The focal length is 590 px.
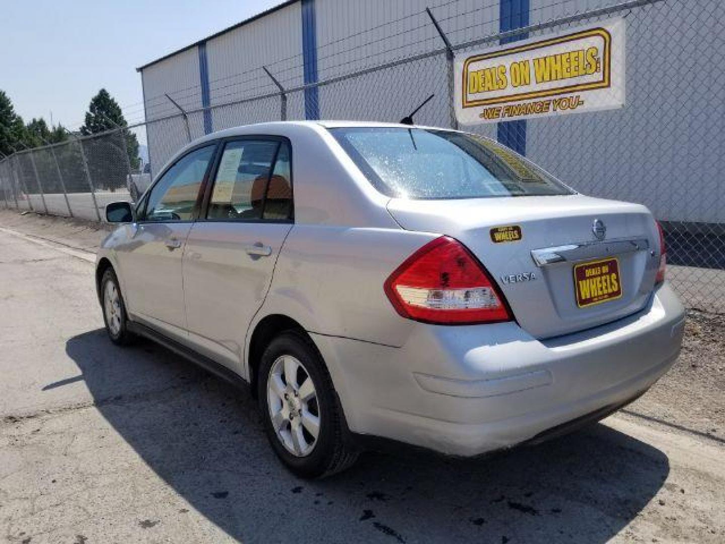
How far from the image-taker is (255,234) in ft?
9.88

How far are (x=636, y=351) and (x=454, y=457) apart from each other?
0.97 m

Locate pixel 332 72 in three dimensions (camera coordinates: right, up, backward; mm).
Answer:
(-767, 5017, -14852)

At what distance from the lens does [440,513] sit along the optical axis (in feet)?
8.39

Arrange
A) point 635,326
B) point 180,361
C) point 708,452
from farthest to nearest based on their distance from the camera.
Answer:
1. point 180,361
2. point 708,452
3. point 635,326

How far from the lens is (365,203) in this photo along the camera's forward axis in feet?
8.16

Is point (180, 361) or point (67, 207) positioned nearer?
point (180, 361)

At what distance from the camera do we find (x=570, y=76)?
4.98 m

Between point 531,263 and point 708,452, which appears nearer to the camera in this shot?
point 531,263

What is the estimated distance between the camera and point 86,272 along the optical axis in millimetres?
9172

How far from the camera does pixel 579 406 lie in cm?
232

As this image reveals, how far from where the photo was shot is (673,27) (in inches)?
368

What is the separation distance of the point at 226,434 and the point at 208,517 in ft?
2.70

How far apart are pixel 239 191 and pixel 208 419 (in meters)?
1.40

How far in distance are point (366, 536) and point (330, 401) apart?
564 millimetres

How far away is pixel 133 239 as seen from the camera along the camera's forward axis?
4.41 metres

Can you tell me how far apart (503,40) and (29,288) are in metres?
8.69

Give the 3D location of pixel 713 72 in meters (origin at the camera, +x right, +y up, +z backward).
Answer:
(5.52, 3.14, -9.27)

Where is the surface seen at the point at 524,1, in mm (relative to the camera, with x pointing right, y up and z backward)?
(2950, 4908, -10711)

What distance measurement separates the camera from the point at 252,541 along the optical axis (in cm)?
239

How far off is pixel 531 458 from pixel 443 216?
4.88ft

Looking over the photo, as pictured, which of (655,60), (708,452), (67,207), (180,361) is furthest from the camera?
(67,207)

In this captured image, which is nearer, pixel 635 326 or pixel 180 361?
pixel 635 326
